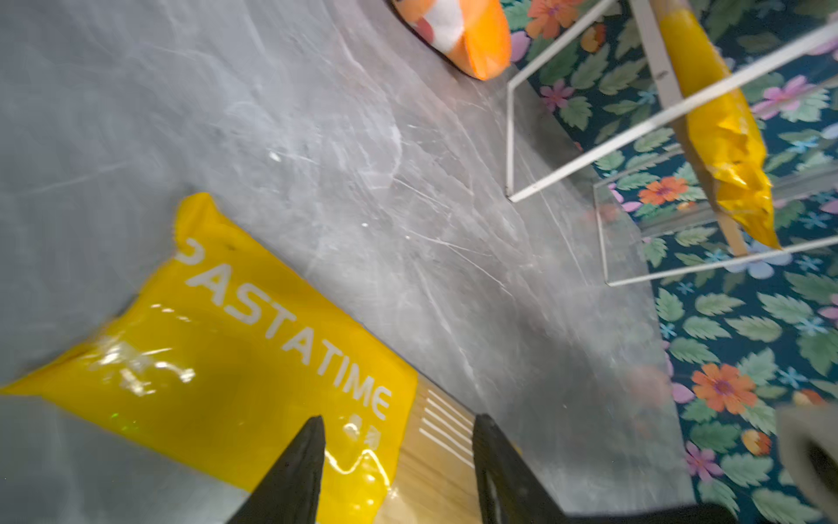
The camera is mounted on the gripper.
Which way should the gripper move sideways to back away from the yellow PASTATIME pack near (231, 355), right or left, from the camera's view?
right
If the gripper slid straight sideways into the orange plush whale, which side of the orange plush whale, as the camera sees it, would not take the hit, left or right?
right
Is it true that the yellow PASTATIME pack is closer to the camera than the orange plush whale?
yes
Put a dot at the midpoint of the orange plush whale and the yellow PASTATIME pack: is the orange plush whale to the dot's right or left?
right
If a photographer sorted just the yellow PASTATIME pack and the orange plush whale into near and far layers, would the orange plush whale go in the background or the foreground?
the background
